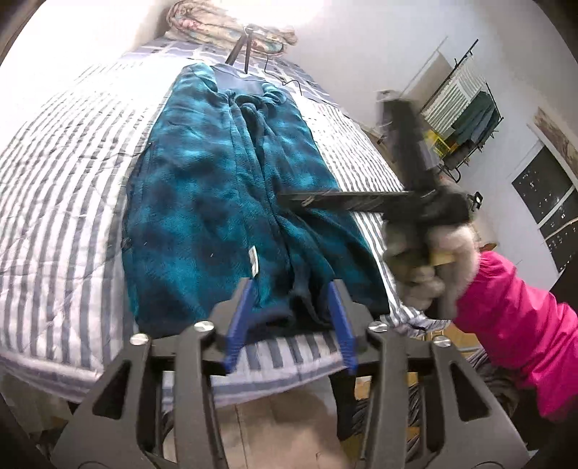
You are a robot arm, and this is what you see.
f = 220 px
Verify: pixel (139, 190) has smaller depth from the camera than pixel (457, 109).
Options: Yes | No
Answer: Yes
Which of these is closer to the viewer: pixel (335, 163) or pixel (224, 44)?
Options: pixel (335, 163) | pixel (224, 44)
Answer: pixel (335, 163)
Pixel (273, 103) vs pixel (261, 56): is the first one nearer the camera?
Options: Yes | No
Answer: Yes
